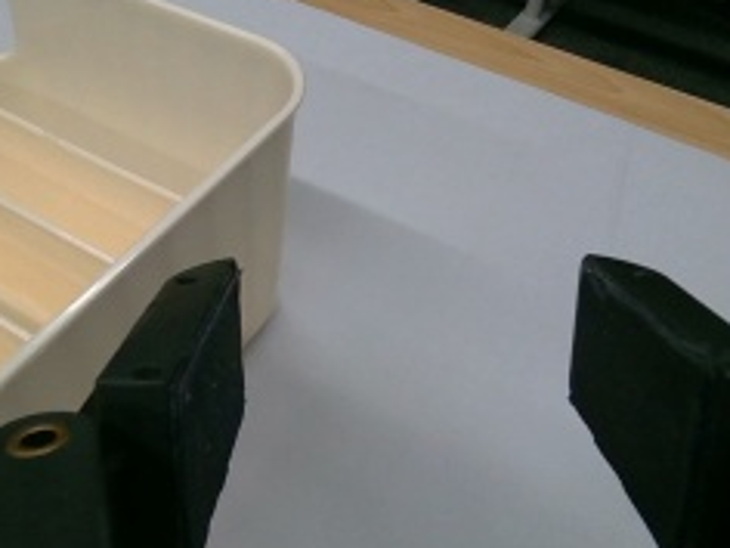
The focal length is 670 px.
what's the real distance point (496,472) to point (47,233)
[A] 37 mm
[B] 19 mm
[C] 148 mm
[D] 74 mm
[C]
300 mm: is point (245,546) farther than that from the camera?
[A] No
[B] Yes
[A]
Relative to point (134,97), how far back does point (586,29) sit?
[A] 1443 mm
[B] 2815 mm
[A]
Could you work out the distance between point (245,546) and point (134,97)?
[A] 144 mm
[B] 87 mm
[A]
